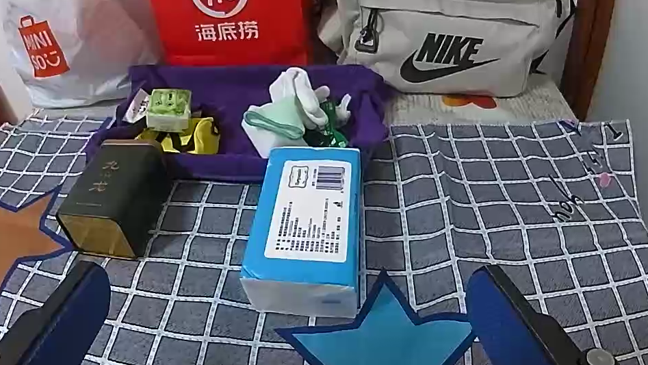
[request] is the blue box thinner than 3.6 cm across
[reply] no
